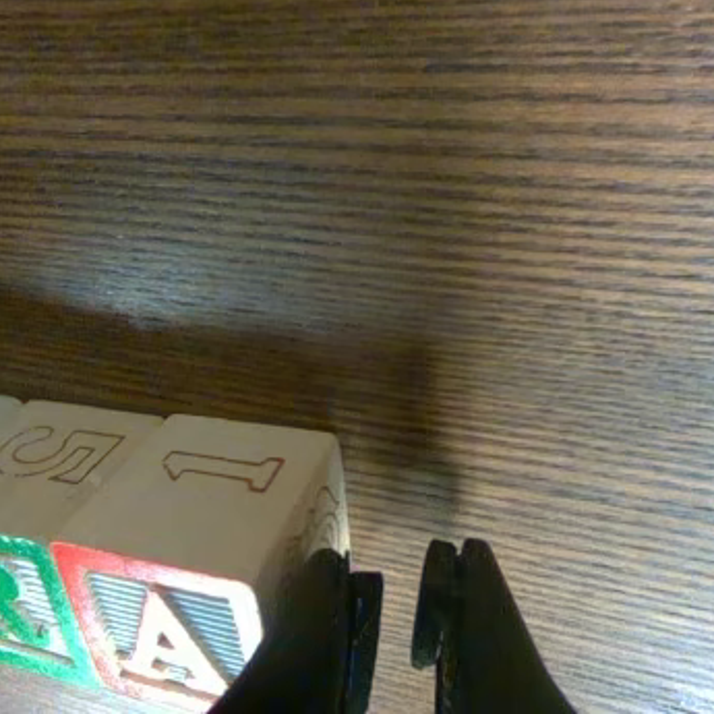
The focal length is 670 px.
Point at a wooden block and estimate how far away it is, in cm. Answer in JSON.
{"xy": [183, 547], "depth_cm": 8.6}
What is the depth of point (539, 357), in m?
0.086
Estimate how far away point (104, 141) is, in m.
0.091
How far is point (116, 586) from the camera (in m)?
0.088
